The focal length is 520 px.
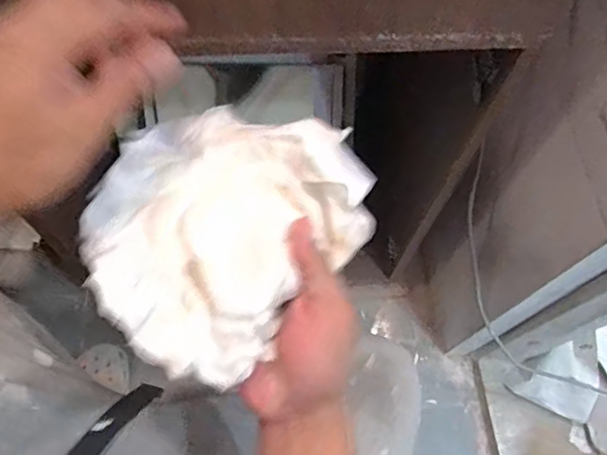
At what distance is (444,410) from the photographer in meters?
0.979

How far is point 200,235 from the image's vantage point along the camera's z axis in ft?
1.102

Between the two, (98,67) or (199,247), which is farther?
(199,247)

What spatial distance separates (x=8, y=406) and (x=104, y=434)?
9.3cm

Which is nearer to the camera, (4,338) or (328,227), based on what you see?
(328,227)

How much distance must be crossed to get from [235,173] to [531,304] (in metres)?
0.527

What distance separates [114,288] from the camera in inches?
12.35

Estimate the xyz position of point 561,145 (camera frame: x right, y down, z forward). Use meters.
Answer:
(0.291, -0.092, 0.589)

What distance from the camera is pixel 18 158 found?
10.23 inches

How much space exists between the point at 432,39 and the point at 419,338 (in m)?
0.715

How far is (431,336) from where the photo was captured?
3.392ft

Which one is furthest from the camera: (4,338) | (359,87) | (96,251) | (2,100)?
(359,87)

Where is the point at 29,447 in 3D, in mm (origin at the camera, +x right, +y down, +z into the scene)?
(-236, 190, 454)

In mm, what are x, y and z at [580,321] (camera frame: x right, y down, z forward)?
(386, 131, 727)

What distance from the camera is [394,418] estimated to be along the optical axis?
49.8 centimetres

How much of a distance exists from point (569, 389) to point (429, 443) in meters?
0.268

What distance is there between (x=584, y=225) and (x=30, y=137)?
0.523 m

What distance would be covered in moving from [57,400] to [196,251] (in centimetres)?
26.1

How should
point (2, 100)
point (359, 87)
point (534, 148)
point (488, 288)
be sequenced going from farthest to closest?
point (359, 87) → point (488, 288) → point (534, 148) → point (2, 100)

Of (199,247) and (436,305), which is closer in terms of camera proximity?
(199,247)

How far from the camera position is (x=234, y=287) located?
12.80 inches

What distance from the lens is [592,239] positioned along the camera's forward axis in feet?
1.770

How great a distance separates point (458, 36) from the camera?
43.6 centimetres
